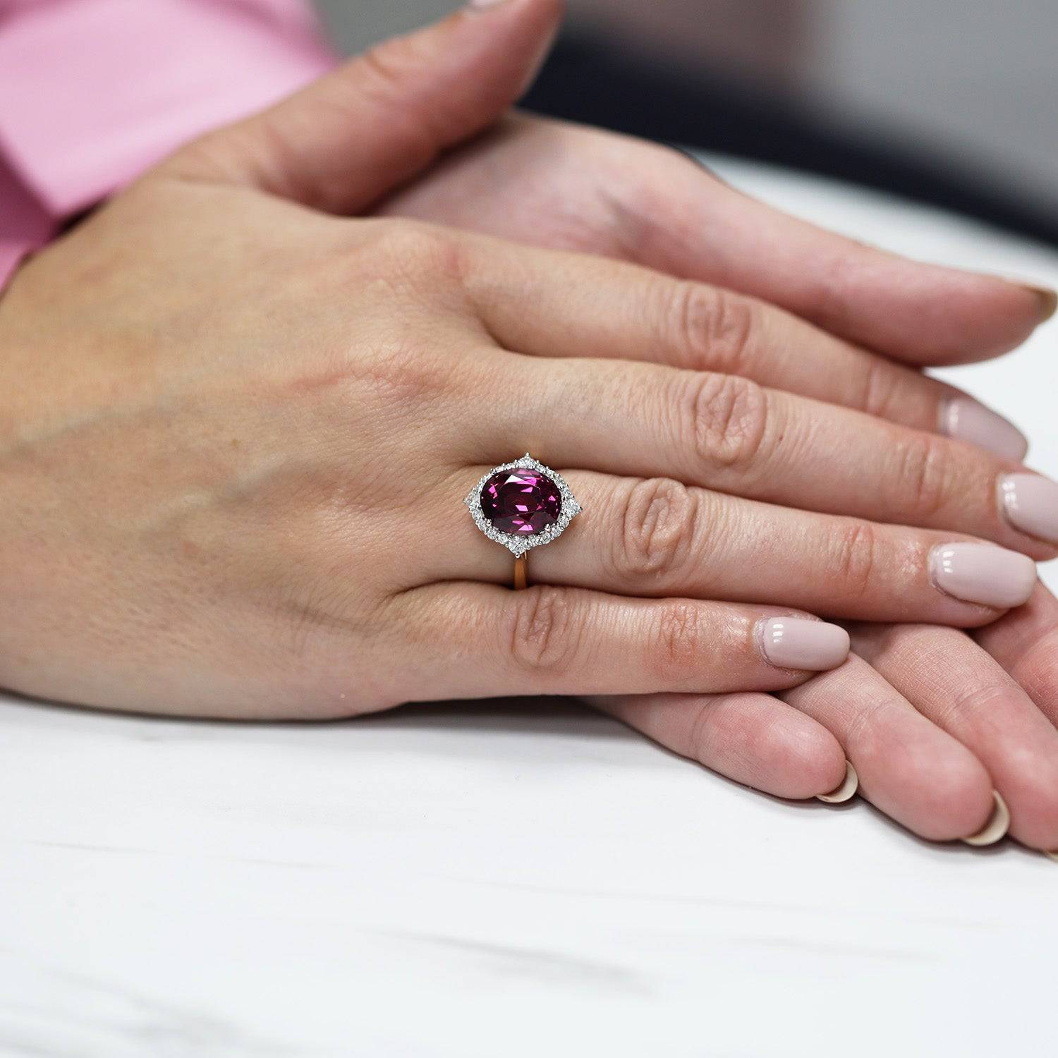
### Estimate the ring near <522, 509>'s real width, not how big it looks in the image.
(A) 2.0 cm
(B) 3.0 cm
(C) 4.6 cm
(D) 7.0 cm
(A)

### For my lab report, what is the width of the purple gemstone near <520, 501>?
1.1 cm

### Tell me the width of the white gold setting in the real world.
1.6 cm

